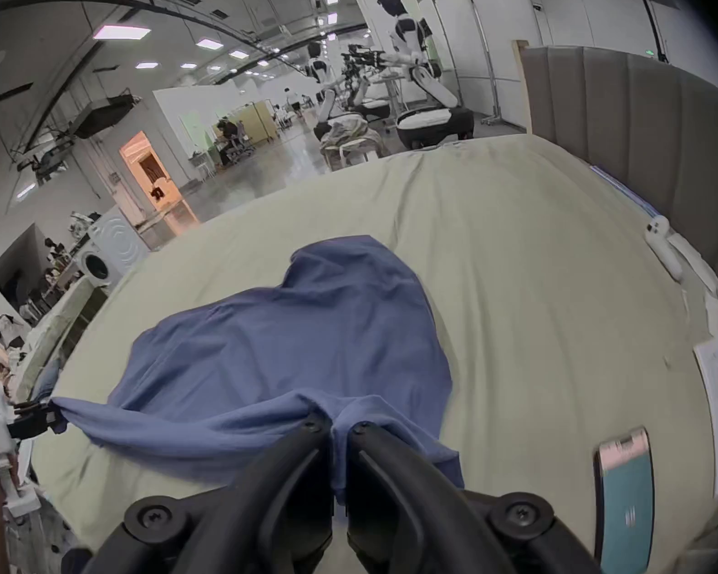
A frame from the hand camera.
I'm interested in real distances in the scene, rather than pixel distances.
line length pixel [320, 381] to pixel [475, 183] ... 54.2 centimeters
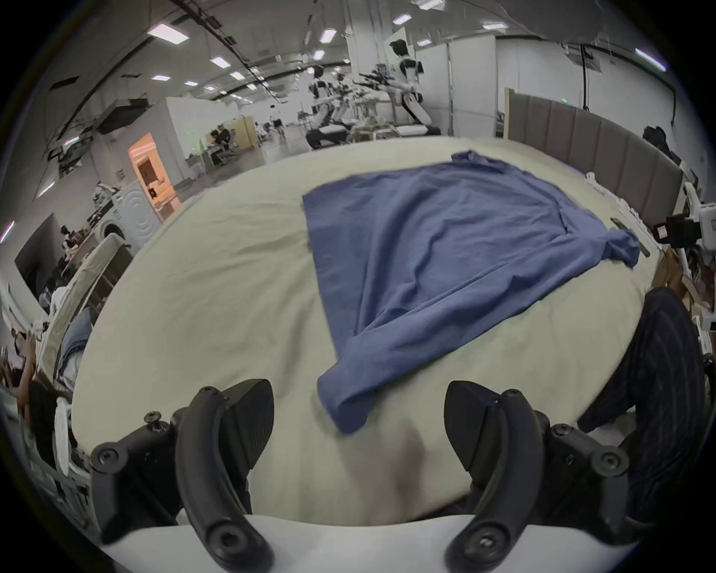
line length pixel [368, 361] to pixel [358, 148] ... 85.4 centimeters
